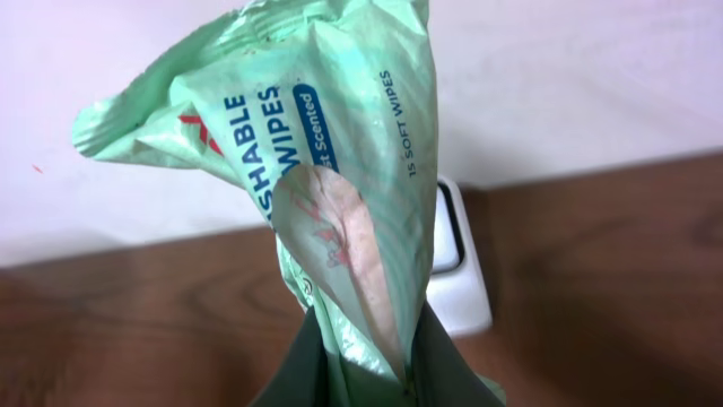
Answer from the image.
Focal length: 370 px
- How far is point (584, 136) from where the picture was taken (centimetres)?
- 34.3 cm.
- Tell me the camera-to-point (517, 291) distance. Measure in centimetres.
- 32.7 cm.
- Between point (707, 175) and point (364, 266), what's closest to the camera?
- Point (364, 266).
